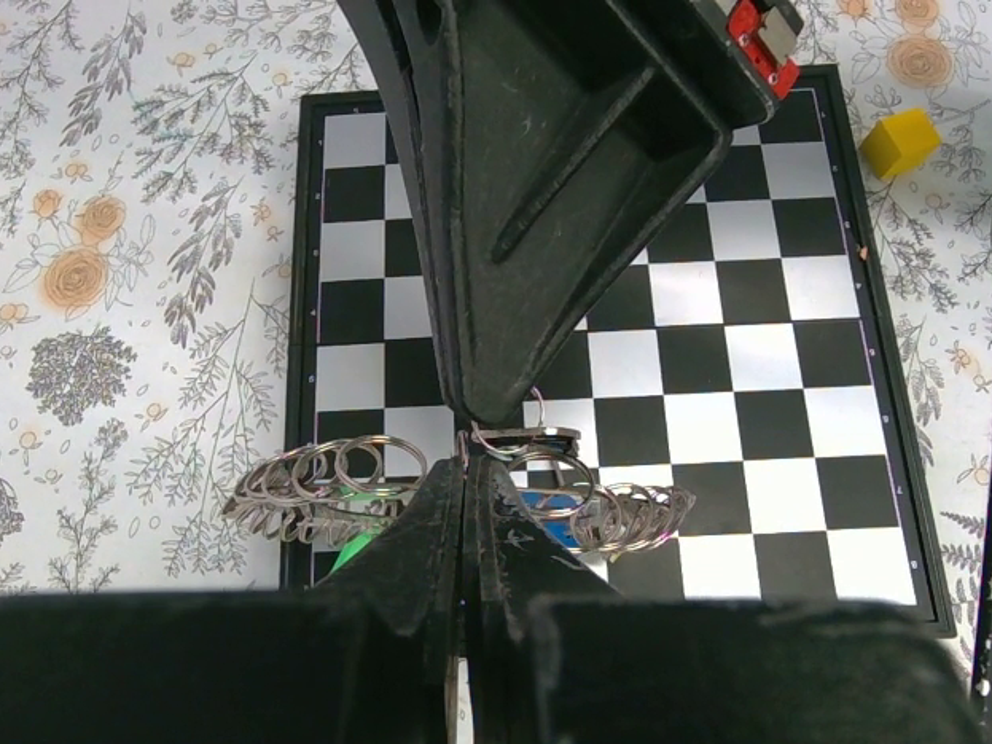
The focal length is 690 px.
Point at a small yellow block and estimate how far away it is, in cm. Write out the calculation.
Pixel: (900, 144)
Edges: (887, 118), (912, 168)
Span in pixels = √((912 − 887)² + (168 − 118)²) = 56 px
True span ≈ 3.2 cm
Distance from the camera = focal length × true span / span in pixels = 690 × 3.2 / 56 = 39.4 cm
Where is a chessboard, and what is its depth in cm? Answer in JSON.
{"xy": [722, 378], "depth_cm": 34.9}
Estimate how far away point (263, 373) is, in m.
0.382
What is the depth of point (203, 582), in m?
0.353
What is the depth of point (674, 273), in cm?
36.5
